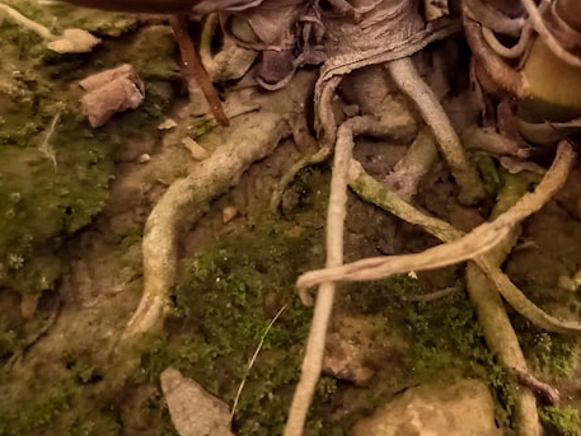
Q: Quick one: depth of the spot at pixel (173, 148) in cm? No need to be exact. Write numbers in words.
A: thirty-one centimetres
Q: Camera distance of the twig seen at (254, 360) in cm? No need to be exact. Write numbers in words.
A: twenty-six centimetres
Q: How far off is the spot at pixel (78, 247) from the spot at pixel (443, 183) in cm? No need to be exact. Write numbers in words.
A: thirteen centimetres
Q: What's the depth to the exposed root seen at (312, 343) in cm? No need to be exact. Write numbers in words.
A: twenty-four centimetres
Q: Based on this photo, what's the distance between the exposed root seen at (312, 343) and the twig seen at (254, 360) in cm? No need to be exact. Write numbers in words.
A: three centimetres
Q: Roughly how far is the spot at pixel (173, 148) from the spot at pixel (361, 210) in the actual scene in cm? No need to be exact. Write numbers in words.
A: seven centimetres
Q: Range to the spot at pixel (443, 183) in cm? No need to be exact. Write numbers in words.
A: thirty-two centimetres
